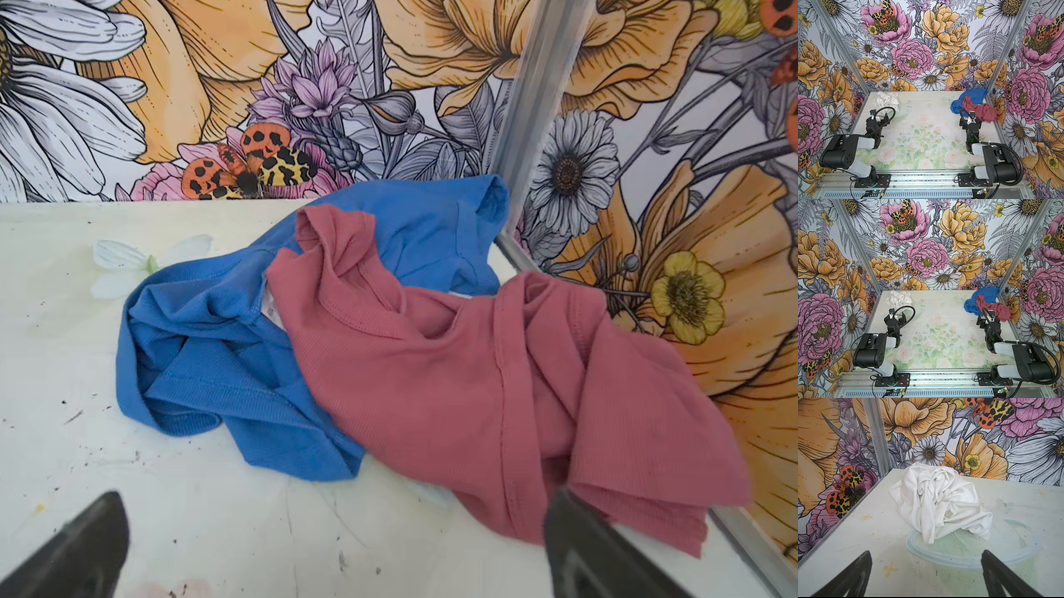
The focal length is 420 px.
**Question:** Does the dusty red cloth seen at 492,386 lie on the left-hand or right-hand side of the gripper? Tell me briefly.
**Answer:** Right, judging by the image.

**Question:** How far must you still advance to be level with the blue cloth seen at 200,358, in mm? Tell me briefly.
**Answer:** 148mm in the pointing direction.

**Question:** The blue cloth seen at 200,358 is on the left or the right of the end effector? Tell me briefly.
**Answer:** Confirmed: left.

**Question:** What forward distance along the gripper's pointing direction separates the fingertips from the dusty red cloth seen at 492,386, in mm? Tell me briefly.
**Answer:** About 119mm.

